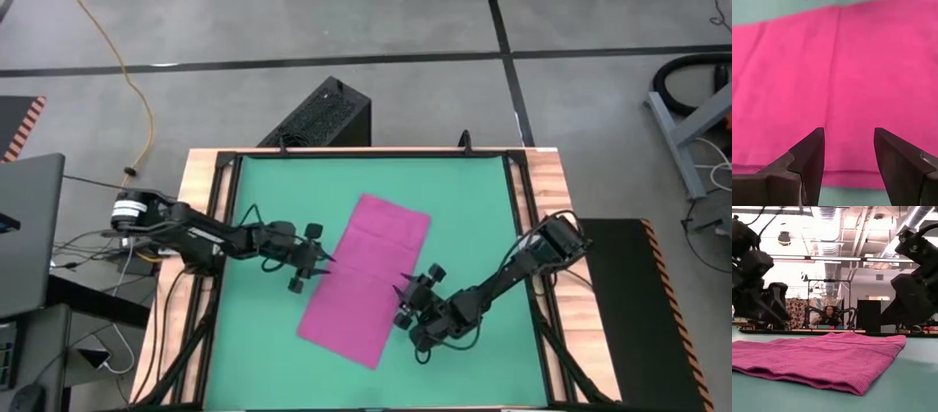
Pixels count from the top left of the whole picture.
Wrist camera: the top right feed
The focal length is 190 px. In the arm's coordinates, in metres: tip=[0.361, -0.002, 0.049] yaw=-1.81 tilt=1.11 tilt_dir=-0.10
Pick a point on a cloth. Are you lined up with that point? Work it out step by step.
Cloth: pixel (849, 137)
Where the gripper would land if lowered straight down: (859, 163)
Offset right in the image ≈ -0.005 m
Offset up in the image ≈ 0.022 m
Image right, in the arm's axes = (cos(yaw), sin(yaw)) = (cos(-1.81), sin(-1.81)) = (-0.237, -0.972)
Image up, in the arm's axes = (-sin(yaw), cos(yaw)) = (0.972, -0.237)
Move = offset right · image right + offset up · image up = -0.005 · (-0.237, -0.972) + 0.022 · (0.972, -0.237) = (0.023, 0.000) m
New position = tip + move = (0.361, -0.002) + (0.023, 0.000) = (0.384, -0.002) m
Distance to move = √(0.023² + 0.000²) = 0.023 m
Lined up (within 0.02 m)? 0.023 ≥ 0.02, so no
